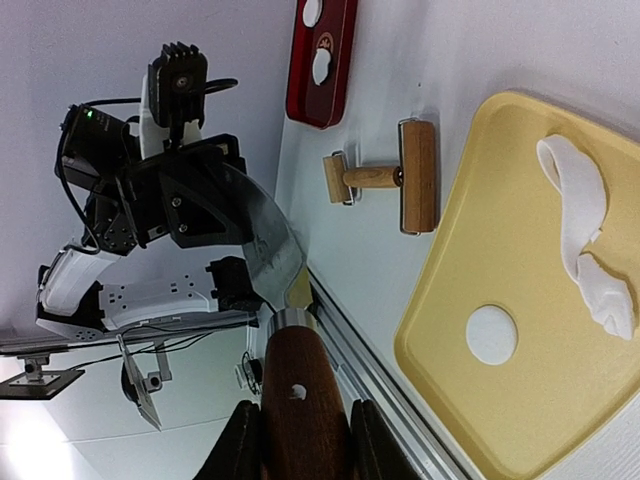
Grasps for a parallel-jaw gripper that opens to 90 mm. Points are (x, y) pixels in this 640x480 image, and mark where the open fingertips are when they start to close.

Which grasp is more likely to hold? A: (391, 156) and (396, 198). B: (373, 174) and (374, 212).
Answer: A

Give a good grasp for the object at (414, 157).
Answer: [[392, 156], [392, 197]]

